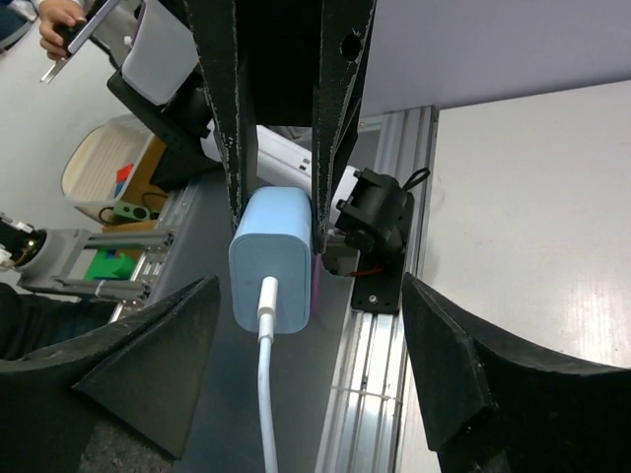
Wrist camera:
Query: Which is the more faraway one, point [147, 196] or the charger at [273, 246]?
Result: Point [147, 196]
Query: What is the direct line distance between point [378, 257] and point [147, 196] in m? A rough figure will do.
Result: 0.85 meters
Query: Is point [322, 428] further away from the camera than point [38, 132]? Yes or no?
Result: No
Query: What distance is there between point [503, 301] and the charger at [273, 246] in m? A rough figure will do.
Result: 0.44 meters
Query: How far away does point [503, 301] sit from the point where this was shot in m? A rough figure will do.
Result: 0.48 meters
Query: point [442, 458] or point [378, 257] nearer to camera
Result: Point [442, 458]
